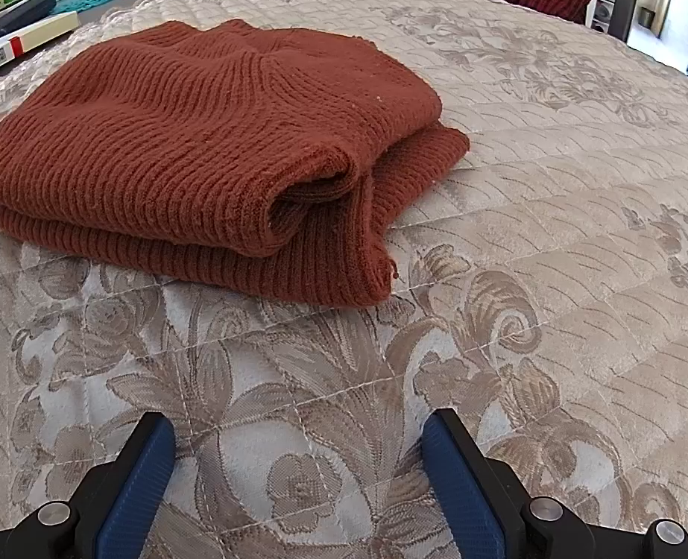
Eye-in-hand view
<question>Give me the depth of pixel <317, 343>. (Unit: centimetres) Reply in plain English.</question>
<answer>The range from the camera to pixel <317, 343> is 13.7 centimetres.</answer>
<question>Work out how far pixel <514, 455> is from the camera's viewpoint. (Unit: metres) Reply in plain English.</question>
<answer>From where the picture was taken, pixel <514, 455> is about 0.116 metres away.</answer>
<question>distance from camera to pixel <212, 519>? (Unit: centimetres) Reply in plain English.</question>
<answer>The distance from the camera to pixel <212, 519> is 10.0 centimetres.</answer>
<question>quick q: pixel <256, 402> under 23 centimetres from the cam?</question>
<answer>yes</answer>
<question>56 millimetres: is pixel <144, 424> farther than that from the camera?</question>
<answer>yes</answer>
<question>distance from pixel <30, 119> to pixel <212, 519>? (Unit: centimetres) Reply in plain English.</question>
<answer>A string stretched from pixel <30, 119> to pixel <212, 519> would measure 16.7 centimetres.</answer>
